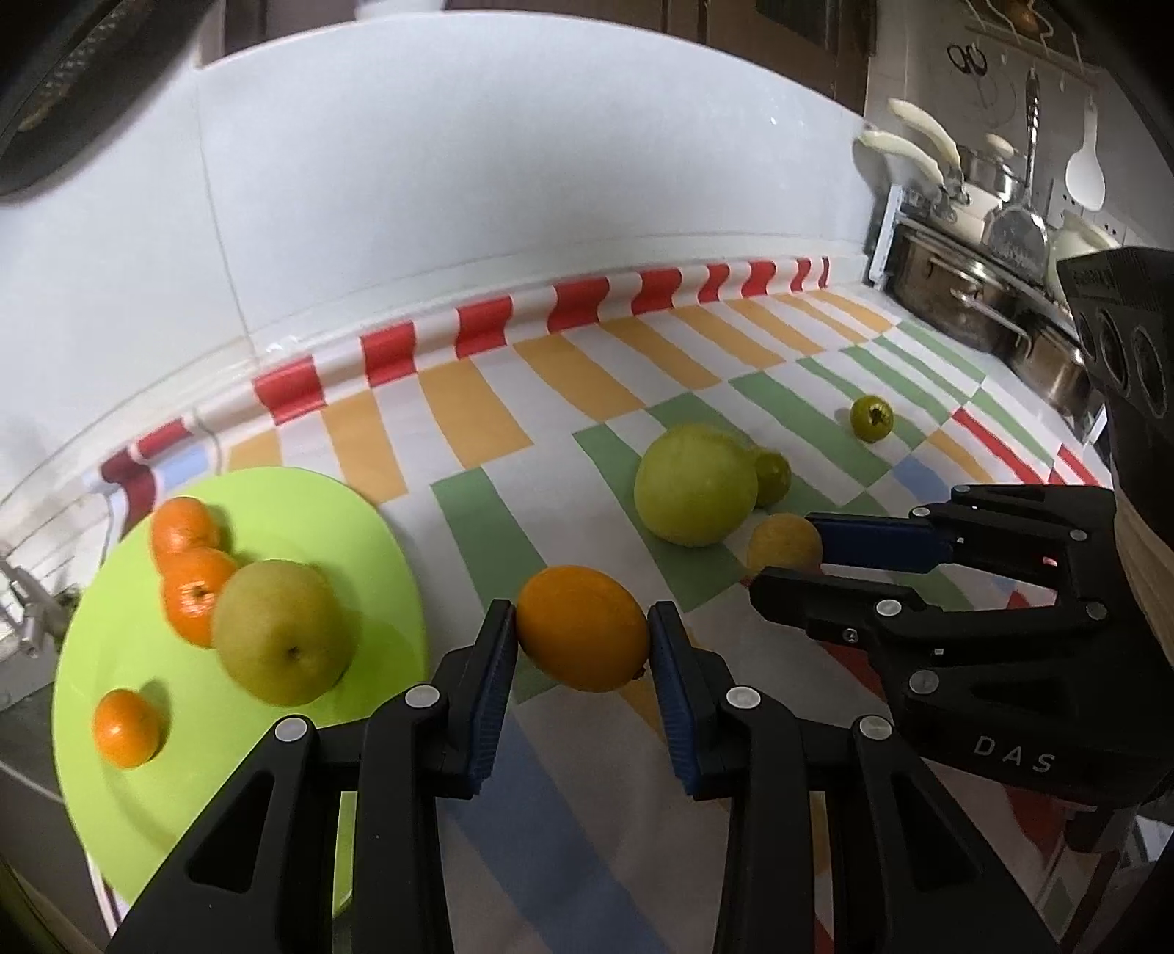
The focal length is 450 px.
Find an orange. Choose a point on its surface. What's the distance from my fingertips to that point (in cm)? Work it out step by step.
Where the fingertips would meet: at (581, 616), depth ≈ 13.1 cm
Orange: at (580, 627), depth ≈ 10.7 cm
Ahead = object depth − fingertip depth = 10.7 − 13.1 = -2.4 cm
Right of the fingertips ≈ 0.0 cm
Down from the fingertips ≈ -0.3 cm
Straight-line distance = √(ahead² + right² + down²) = √((-2.4)² + 0.0² + (-0.3)²) = 2.4 cm
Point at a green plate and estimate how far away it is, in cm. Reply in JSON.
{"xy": [275, 521], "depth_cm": 17.5}
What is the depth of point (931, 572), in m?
0.175
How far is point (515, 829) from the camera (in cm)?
11.0
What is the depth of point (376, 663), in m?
0.133
